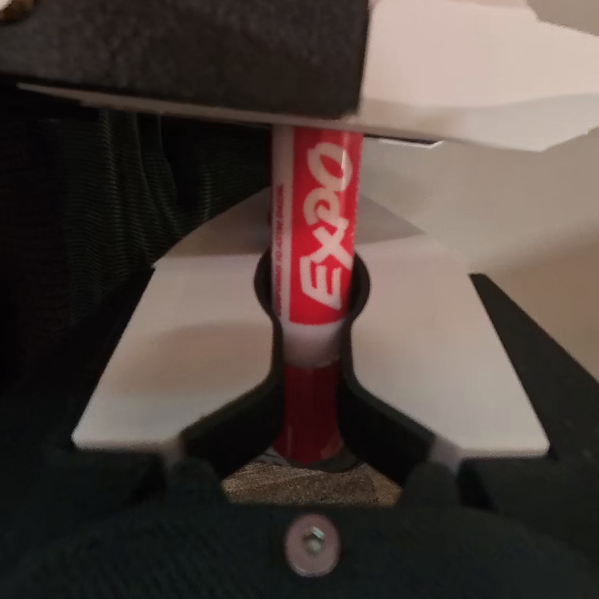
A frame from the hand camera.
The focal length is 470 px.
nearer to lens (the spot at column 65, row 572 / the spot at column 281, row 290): spot at column 65, row 572
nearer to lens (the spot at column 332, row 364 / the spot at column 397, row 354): spot at column 397, row 354
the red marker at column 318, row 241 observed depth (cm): 8.9
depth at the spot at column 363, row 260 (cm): 9.9
